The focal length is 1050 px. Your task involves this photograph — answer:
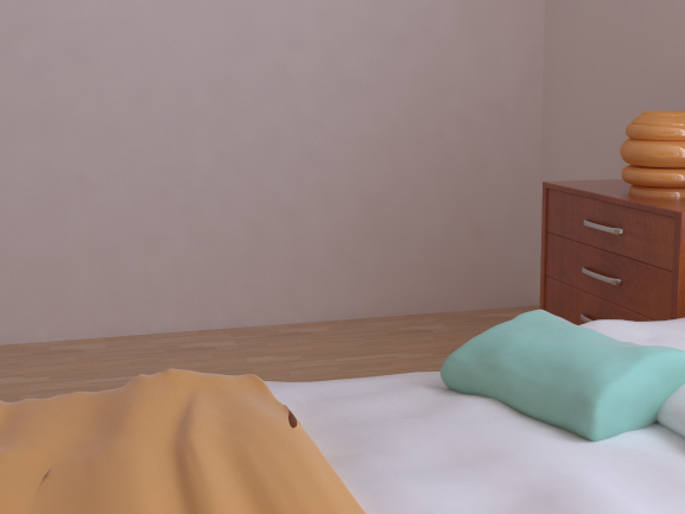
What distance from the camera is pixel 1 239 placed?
3.82m

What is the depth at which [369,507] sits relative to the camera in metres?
1.58

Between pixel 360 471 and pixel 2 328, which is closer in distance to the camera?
pixel 360 471

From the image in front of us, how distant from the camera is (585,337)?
2085 millimetres

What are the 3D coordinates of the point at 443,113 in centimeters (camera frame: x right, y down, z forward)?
(40, -57, 416)

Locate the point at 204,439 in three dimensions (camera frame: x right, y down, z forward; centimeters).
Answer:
(-23, 31, 181)

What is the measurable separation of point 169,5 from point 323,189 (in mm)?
869

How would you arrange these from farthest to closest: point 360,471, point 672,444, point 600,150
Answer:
point 600,150
point 672,444
point 360,471

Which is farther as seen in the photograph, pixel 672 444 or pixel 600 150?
pixel 600 150

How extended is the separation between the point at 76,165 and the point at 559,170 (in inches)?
71.7

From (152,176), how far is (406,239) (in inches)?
39.7

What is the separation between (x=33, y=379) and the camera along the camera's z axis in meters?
3.44

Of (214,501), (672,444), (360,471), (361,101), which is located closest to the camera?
(214,501)

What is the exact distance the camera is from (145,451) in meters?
1.77

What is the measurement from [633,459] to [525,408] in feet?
0.91

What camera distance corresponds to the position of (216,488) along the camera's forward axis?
159 centimetres

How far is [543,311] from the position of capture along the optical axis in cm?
226

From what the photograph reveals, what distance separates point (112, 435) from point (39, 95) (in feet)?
7.21

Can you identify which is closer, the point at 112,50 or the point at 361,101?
the point at 112,50

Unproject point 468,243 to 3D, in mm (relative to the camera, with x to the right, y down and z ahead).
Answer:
(514, -53, 4274)

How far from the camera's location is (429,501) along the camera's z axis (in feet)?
5.21

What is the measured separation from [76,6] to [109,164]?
553 mm

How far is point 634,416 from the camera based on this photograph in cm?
191
